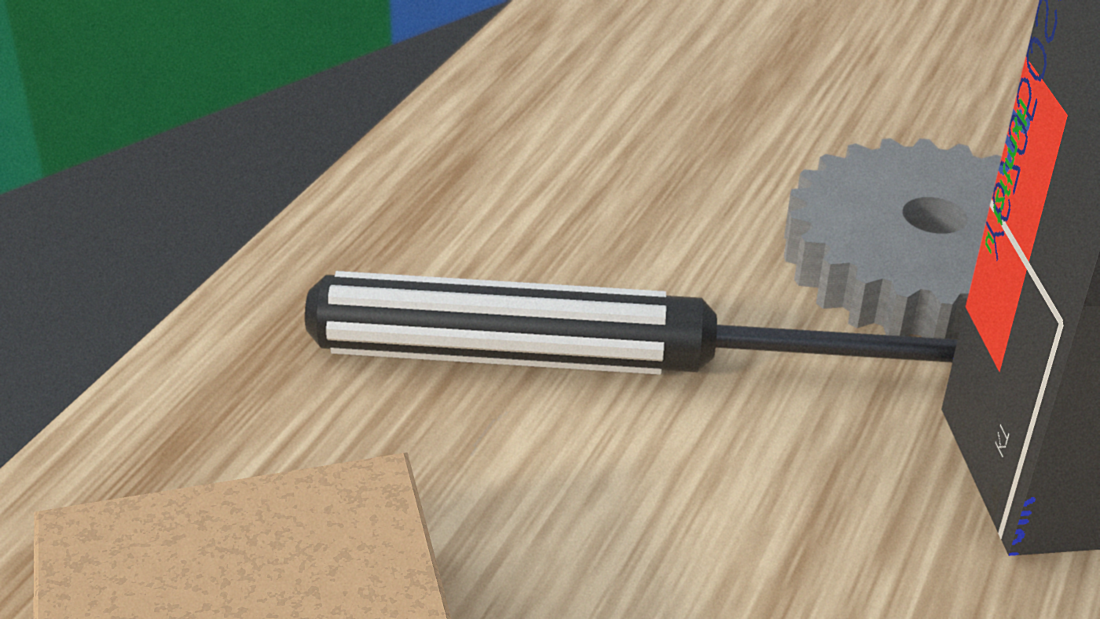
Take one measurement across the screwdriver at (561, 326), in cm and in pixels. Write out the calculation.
Actual size ≈ 12.4 cm
Endpoints: (304, 310), (955, 351)
Size in pixels = √((955 - 304)² + (351 - 310)²) = 652 px
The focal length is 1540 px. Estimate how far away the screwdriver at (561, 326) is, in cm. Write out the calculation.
Depth = focal length · actual size / size in pixels = 1540 · 12.4 / 652 = 29.3 cm
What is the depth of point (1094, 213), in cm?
22.4
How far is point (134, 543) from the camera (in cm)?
23.1
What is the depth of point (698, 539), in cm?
26.6
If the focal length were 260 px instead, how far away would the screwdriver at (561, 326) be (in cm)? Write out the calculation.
Depth = focal length · actual size / size in pixels = 260 · 12.4 / 652 = 4.9 cm
